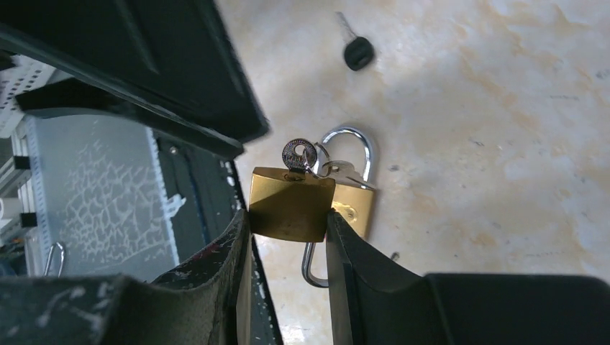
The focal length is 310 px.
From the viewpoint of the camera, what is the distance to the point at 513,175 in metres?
0.218

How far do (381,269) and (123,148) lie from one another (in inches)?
19.00

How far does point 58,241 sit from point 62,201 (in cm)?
7.3

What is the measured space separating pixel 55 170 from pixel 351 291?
0.684m

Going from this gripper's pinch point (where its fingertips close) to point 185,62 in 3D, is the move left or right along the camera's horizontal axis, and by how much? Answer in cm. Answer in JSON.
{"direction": "left", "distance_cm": 3.1}

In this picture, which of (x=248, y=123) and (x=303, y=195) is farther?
(x=303, y=195)

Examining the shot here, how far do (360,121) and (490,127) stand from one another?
0.334 feet

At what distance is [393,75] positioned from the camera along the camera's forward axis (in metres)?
0.262

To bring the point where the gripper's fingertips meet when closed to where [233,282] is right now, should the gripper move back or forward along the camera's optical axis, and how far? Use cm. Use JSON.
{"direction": "back", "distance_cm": 6.8}

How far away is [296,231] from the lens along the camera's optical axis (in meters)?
0.141

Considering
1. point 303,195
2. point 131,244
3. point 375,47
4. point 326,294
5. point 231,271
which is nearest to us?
point 231,271

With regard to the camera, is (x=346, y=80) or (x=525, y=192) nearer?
(x=525, y=192)

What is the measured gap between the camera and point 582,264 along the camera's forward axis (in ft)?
0.649

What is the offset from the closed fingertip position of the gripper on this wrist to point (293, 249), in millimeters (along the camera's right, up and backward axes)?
(-8, -54, -162)

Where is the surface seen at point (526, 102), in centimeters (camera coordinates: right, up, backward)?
(15.4, 5.0, -21.4)

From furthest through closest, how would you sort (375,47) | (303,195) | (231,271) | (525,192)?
(375,47), (525,192), (303,195), (231,271)

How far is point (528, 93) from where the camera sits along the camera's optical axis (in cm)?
21.4

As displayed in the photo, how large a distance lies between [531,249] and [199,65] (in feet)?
0.778

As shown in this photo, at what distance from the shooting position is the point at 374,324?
0.059 metres

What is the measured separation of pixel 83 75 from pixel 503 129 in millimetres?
245

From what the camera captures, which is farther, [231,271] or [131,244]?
[131,244]

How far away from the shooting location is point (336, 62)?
0.290m

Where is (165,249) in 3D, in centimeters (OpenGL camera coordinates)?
(-18.3, -9.7, -40.4)

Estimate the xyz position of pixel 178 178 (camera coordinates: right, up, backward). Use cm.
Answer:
(-16.0, -0.5, -39.2)

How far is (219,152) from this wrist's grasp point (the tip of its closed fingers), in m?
0.075

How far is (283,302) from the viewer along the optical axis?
0.316m

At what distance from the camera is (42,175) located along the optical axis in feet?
1.968
